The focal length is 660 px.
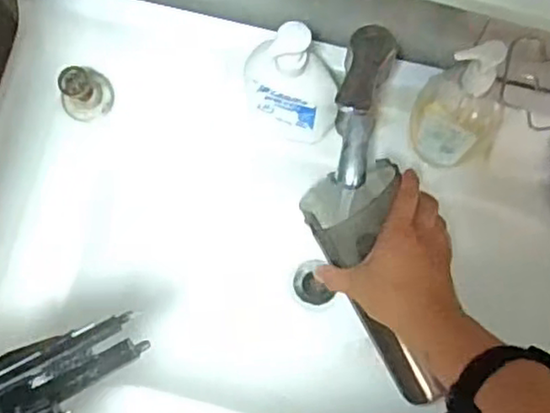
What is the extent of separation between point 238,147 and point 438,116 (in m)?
0.278

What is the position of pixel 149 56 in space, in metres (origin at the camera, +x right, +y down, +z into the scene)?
(-0.152, -0.181, 0.827)

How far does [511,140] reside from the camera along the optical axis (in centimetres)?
77.2

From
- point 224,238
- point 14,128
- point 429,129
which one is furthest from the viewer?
point 224,238

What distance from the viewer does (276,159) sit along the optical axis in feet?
2.845

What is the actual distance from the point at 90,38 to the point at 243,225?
0.291 metres

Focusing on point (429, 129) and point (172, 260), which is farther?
point (172, 260)

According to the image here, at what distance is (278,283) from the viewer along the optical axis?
0.876 meters

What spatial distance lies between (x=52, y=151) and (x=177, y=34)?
0.674ft

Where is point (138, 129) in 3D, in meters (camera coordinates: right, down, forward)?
(-0.168, -0.093, 0.831)

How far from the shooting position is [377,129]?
2.594 feet

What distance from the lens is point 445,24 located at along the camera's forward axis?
71.1 cm

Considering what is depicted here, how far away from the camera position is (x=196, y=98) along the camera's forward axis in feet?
2.781

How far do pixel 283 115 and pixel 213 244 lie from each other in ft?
0.640

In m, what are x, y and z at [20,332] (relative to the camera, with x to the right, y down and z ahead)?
(-0.288, 0.144, 0.749)

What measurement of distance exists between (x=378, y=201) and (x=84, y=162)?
0.368 metres

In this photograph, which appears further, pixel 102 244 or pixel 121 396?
pixel 102 244

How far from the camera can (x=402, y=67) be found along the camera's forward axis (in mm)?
754

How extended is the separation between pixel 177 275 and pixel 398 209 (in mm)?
332

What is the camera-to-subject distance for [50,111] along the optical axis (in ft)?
2.608

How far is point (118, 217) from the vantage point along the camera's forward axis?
81.8cm

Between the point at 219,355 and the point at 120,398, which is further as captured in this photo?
the point at 219,355

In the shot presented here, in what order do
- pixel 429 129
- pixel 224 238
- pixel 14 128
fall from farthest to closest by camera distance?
pixel 224 238
pixel 14 128
pixel 429 129
